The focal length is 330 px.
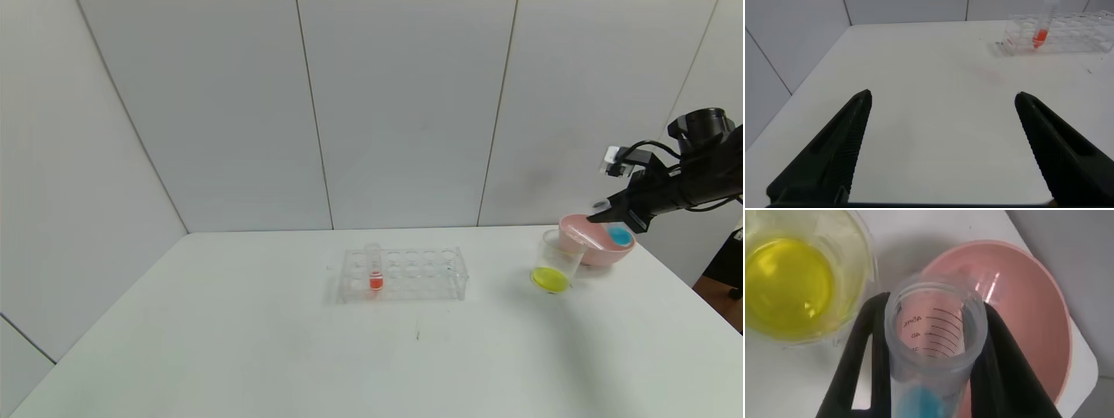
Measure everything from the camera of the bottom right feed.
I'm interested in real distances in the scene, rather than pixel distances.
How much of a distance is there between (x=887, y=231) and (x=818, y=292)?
7.8cm

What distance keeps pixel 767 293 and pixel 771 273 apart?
1.5cm

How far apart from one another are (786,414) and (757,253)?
0.123 metres

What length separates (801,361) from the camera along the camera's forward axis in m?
0.246

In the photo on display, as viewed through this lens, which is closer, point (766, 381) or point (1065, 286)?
point (766, 381)

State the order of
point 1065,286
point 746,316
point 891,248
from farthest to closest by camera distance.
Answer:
point 1065,286, point 891,248, point 746,316

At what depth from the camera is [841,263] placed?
0.852 feet

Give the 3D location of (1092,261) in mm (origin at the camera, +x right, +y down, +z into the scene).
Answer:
(145, -46, 308)

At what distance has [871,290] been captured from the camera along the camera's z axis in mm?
268

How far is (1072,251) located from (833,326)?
8.90 inches

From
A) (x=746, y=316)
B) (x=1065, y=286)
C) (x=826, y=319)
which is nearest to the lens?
(x=746, y=316)

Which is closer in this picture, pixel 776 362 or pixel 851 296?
pixel 776 362

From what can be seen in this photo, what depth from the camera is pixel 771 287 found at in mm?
236

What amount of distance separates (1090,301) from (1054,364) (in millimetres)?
105

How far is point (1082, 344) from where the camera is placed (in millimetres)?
381

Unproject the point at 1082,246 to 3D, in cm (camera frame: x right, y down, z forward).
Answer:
(13.4, -5.9, 30.5)

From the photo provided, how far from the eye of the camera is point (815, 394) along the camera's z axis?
250 millimetres

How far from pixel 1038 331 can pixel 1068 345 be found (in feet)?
0.086

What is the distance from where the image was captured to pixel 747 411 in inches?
8.99

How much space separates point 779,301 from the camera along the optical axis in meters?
0.238

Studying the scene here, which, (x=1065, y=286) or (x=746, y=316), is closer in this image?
(x=746, y=316)

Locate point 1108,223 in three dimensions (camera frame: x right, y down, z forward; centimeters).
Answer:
(14.0, -7.1, 27.3)

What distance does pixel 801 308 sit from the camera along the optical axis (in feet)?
0.803
